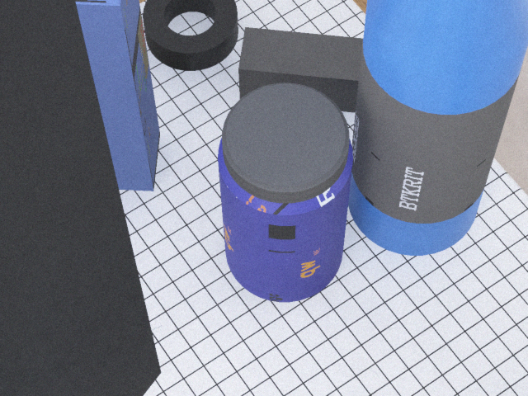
Relative to the camera, the jar located at 285,190 sits at a depth of 58.1 cm.
In the comparison between the spot at 247,334 and the spot at 55,334, the closer to the camera is the spot at 55,334.
The depth of the block located at 302,63 is 72.7 cm.
